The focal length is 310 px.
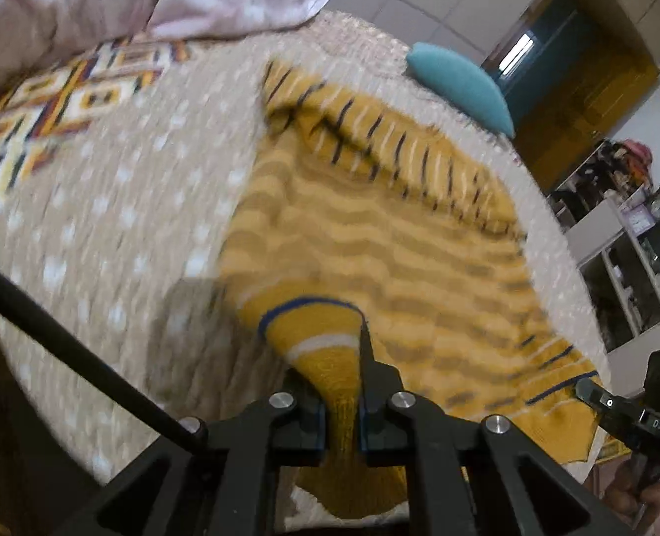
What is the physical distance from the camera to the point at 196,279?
16.8 cm

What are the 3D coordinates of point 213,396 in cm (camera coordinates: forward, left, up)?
(14.6, 6.3, -7.0)

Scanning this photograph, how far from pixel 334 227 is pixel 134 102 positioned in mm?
251

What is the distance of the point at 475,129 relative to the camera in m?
0.739

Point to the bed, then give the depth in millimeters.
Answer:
(114,206), 165 millimeters

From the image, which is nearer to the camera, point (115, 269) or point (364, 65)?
point (115, 269)

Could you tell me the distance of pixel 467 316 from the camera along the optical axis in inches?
9.89

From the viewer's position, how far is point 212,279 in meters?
0.173

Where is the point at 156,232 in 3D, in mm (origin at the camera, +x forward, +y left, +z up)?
(171, 111, 22)

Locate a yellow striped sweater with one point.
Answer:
(371,236)

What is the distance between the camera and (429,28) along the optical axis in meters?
1.558

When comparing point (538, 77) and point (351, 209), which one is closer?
point (351, 209)

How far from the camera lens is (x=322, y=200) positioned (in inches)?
9.83

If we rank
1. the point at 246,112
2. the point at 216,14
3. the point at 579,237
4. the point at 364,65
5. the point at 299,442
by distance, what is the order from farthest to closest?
the point at 579,237 → the point at 364,65 → the point at 216,14 → the point at 246,112 → the point at 299,442

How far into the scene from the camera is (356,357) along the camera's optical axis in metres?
0.100

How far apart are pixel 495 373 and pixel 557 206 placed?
2.622m

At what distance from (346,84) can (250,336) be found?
1.590 feet

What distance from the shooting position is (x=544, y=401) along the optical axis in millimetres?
202

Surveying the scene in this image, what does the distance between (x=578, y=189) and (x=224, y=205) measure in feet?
8.813
